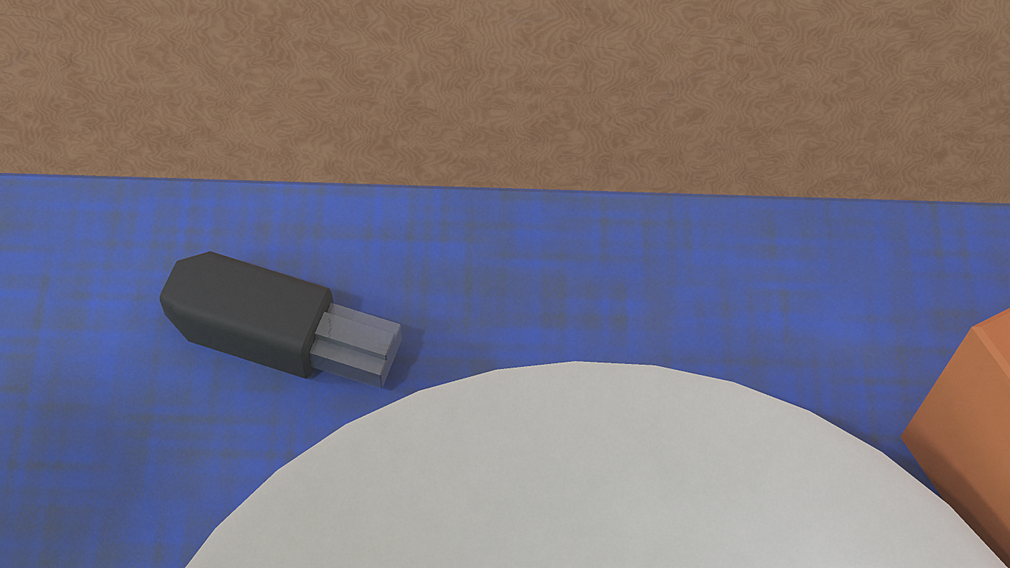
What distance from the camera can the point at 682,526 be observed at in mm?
293

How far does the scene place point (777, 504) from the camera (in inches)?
11.43

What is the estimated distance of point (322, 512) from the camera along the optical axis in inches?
11.15

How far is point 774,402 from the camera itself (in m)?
0.291

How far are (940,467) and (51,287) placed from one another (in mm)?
181

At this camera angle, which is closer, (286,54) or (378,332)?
(378,332)

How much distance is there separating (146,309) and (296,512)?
65 mm

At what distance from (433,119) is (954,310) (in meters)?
0.585

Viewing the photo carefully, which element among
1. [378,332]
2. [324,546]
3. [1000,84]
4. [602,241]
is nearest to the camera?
[324,546]

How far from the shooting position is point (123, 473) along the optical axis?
30.5cm

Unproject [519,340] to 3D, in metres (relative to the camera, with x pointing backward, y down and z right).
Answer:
(-0.321, 0.012, 0.003)

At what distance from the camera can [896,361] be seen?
0.321m

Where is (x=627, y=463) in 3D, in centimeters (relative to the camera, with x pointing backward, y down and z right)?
(-29.4, 3.3, 2.3)

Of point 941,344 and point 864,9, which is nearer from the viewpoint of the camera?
point 941,344

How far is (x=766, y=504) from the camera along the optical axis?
0.954 feet

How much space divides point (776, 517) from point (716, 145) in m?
0.632

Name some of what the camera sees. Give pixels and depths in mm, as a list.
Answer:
- plug (276,320): 305 mm

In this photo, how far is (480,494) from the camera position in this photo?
29.2 cm
